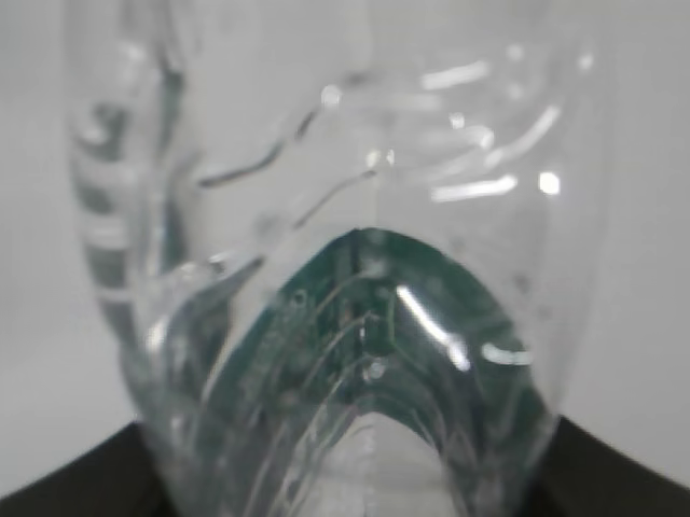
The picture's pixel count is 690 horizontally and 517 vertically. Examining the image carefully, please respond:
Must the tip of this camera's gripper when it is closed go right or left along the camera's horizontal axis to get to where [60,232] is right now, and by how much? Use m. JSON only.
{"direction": "left", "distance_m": 0.176}

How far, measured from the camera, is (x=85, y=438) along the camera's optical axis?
379mm

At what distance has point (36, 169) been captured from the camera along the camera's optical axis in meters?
0.302

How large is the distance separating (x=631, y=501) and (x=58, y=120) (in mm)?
339

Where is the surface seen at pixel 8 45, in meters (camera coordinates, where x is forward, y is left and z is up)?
(0.273, 0.174, 0.099)

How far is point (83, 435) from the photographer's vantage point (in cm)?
37.7

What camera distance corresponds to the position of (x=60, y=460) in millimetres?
356

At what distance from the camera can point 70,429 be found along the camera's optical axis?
36.0cm

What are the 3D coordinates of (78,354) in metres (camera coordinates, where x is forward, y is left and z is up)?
(0.362, 0.183, -0.079)

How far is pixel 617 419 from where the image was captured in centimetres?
30.8

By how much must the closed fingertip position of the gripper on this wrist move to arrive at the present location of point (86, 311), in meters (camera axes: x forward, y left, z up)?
(0.246, 0.178, -0.025)

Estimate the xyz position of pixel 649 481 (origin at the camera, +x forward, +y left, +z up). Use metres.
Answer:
(0.064, -0.037, -0.029)

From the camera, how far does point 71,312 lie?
0.351 metres

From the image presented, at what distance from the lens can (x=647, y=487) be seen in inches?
2.48

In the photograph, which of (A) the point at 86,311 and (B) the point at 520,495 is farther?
(A) the point at 86,311

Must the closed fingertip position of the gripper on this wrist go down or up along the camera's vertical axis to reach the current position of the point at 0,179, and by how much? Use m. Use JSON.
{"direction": "up", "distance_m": 0.056}

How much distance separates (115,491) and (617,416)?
31.5 cm

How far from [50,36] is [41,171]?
0.076 m

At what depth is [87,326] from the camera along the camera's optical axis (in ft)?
1.215

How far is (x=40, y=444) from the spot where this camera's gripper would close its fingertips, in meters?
0.301

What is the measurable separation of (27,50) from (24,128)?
42mm

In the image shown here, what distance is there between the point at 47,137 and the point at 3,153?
0.033 m

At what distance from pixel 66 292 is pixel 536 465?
341 mm

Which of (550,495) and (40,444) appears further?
(40,444)
